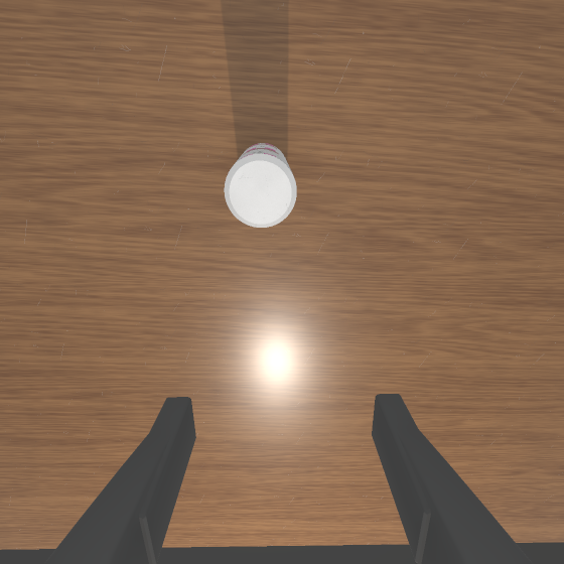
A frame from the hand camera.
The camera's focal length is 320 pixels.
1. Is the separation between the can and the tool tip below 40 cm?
Yes.
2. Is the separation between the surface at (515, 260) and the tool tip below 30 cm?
No.
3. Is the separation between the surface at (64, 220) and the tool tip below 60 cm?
Yes.
